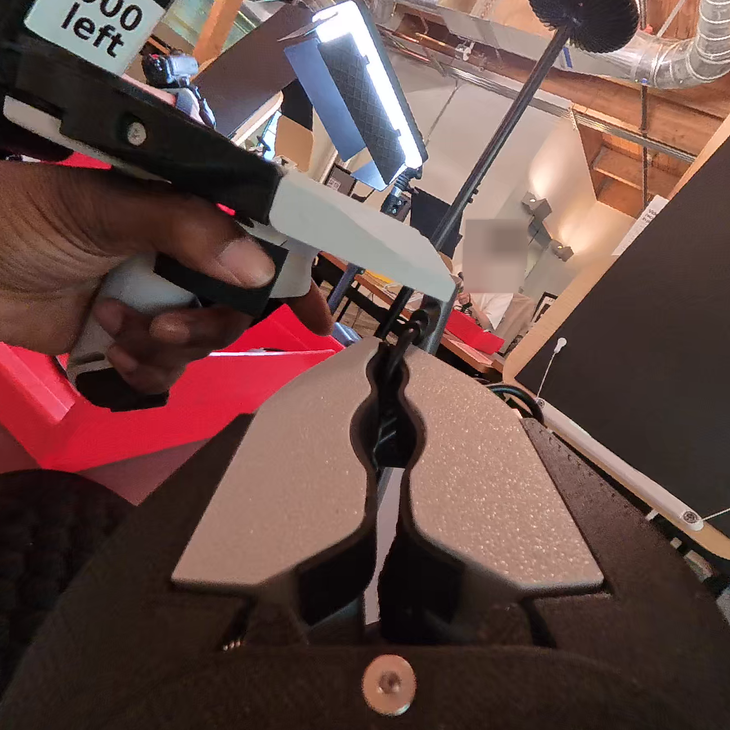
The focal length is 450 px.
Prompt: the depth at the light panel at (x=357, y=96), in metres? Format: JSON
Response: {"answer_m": 0.745}

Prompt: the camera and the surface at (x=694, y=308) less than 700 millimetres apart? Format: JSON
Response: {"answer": true}

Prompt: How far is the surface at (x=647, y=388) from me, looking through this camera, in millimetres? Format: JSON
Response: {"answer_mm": 506}

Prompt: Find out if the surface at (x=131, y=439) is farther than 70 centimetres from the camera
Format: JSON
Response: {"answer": false}

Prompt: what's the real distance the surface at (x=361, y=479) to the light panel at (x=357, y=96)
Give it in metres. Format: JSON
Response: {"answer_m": 0.806}

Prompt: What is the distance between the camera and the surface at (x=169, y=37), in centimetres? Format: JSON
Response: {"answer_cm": 439.7}

